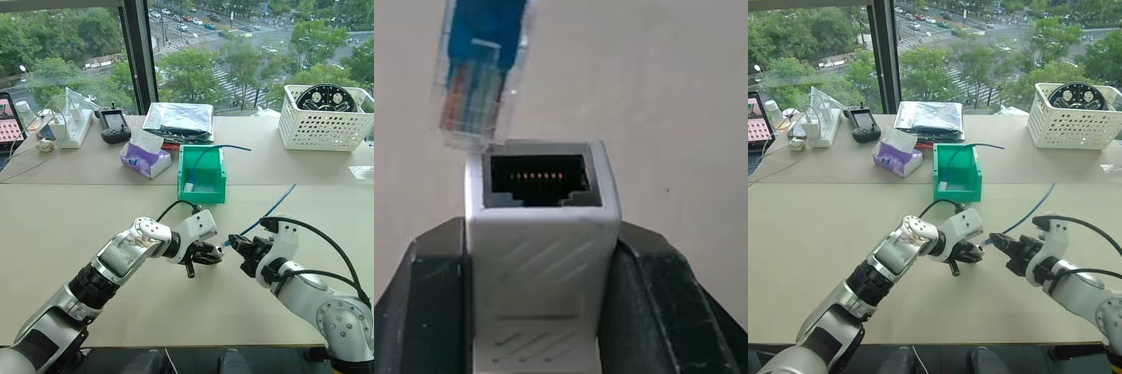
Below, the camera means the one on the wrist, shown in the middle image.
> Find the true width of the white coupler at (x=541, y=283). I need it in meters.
0.019 m.
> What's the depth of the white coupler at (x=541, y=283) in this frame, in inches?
3.5 in.
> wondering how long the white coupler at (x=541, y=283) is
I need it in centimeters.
3.6 cm.
